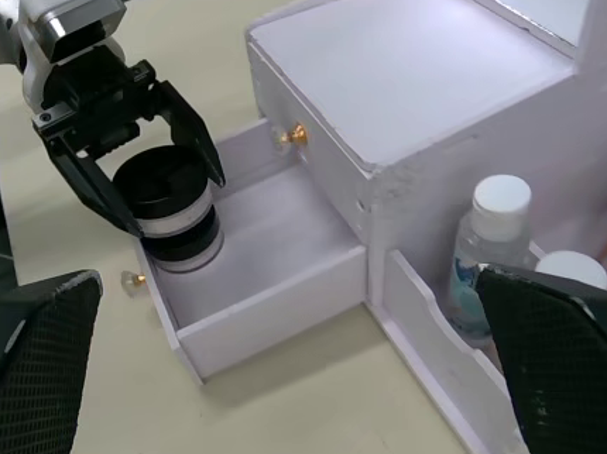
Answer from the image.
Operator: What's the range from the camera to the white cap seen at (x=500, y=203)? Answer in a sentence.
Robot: Measured from the camera, the white cap seen at (x=500, y=203) is 23.3 centimeters away.
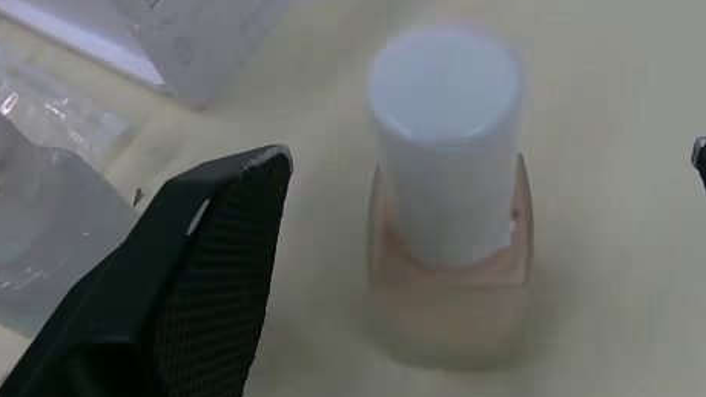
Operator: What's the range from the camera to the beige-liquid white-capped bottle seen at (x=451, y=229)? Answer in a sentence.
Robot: Measured from the camera, the beige-liquid white-capped bottle seen at (x=451, y=229) is 10.6 centimeters away.
